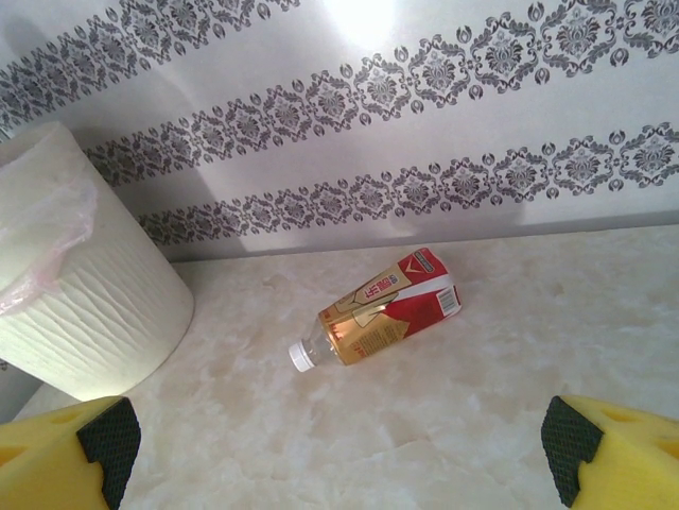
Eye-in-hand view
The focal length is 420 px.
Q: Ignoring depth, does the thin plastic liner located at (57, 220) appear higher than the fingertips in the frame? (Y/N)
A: Y.
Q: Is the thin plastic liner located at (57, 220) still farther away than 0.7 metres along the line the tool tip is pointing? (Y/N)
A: N.
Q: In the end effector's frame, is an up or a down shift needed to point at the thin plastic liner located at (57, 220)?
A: Down.
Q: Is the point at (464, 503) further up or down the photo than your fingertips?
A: Down.
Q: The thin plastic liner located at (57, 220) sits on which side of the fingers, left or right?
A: Left.
